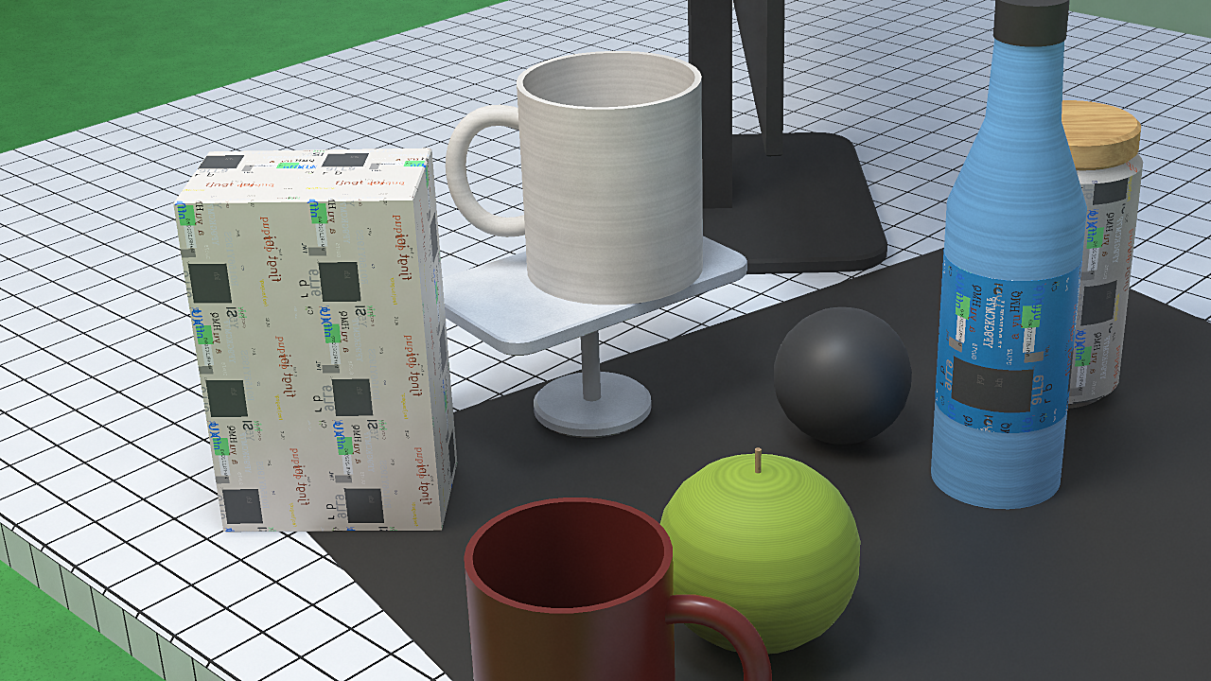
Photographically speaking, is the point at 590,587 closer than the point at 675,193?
Yes

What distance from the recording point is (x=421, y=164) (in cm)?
76.4

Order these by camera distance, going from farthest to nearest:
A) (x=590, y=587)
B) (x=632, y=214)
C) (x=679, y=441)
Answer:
1. (x=679, y=441)
2. (x=632, y=214)
3. (x=590, y=587)

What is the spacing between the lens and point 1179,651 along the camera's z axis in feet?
2.313

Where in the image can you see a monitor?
[790, 191]

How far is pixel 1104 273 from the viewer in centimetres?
84.9

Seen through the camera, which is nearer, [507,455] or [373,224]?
[373,224]

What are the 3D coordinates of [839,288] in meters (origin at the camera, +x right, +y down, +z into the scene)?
(0.137, -0.031, 1.023)

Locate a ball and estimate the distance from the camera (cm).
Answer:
(842,375), 82.1 cm

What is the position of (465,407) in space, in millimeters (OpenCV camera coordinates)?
(-73, 35, 909)

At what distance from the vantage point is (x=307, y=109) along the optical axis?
1.343 metres

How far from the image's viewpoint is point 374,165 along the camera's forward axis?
76.5 cm

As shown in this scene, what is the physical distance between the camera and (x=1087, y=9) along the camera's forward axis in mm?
4062

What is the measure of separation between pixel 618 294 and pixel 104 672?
1.388 metres

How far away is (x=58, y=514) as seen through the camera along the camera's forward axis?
2.716ft

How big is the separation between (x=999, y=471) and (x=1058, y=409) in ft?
0.126

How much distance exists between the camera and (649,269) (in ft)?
2.711

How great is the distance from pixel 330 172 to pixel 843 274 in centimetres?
38.5

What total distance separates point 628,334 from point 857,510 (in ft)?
0.710
